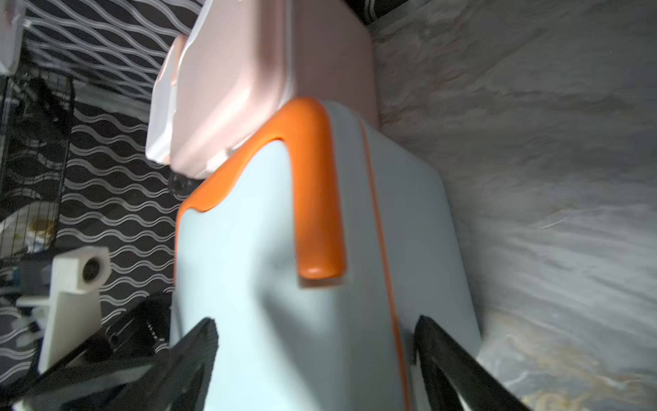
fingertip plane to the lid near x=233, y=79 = 11.4 cm
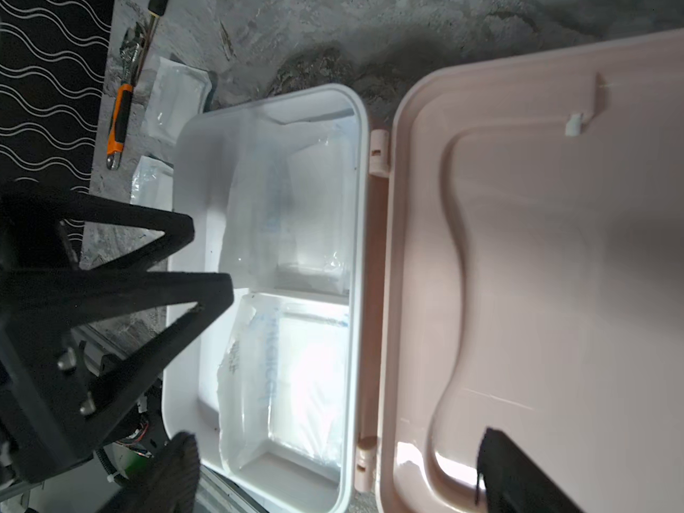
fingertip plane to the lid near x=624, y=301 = 7.0 cm
